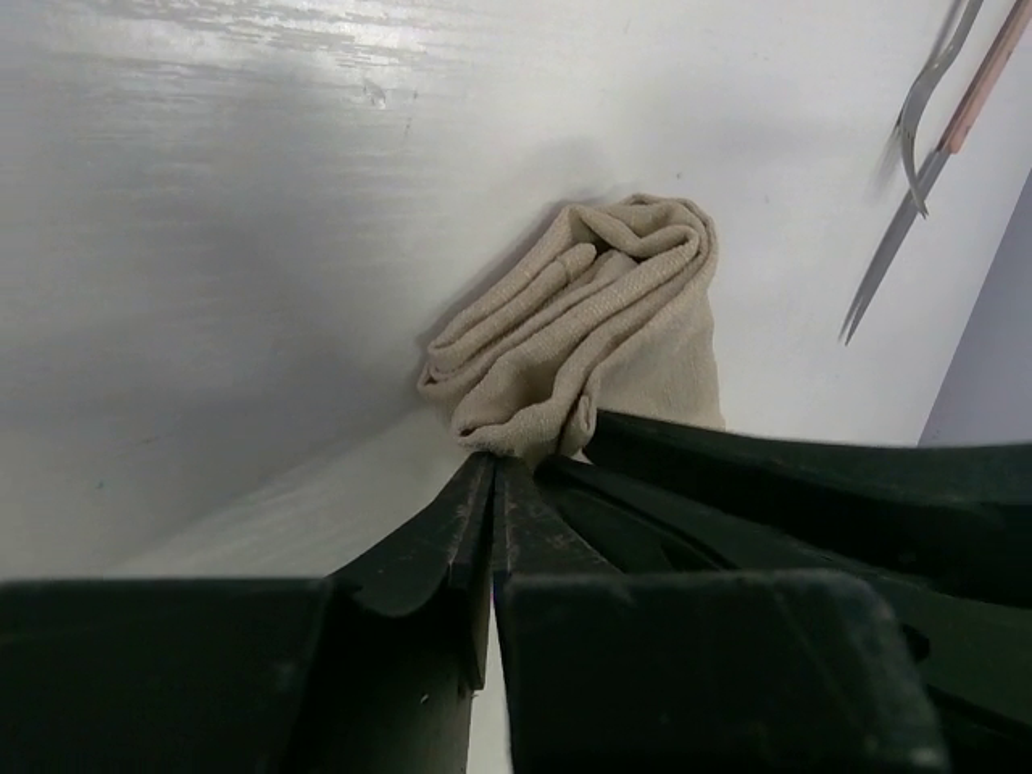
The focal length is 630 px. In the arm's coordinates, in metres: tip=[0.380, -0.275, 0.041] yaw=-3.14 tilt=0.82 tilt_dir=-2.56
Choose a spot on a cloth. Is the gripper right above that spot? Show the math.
Cloth: at (597, 323)
Going straight down, the gripper lands at: (428, 421)
Offset right in the image ≈ 0.029 m
Offset up in the image ≈ 0.029 m
Image right, in the arm's axes = (cos(yaw), sin(yaw)) = (cos(-3.14), sin(-3.14)) = (-1.000, -0.002)
Image up, in the arm's axes = (-sin(yaw), cos(yaw)) = (0.002, -1.000)
Move = offset right * image right + offset up * image up = 0.029 * (-1.000, -0.002) + 0.029 * (0.002, -1.000) = (-0.029, -0.029) m
Goal = tip + move = (0.380, -0.275) + (-0.029, -0.029) = (0.351, -0.304) m
Length of the move = sqrt((-0.029)^2 + (-0.029)^2) = 0.041 m
Lined up (within 0.02 m)? 0.041 >= 0.02, so no
